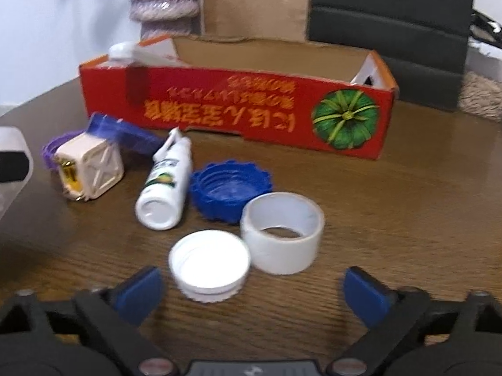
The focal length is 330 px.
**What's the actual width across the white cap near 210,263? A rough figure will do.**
4 centimetres

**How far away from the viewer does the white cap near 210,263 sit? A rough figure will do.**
16 centimetres

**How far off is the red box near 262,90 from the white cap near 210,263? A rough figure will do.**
17 centimetres

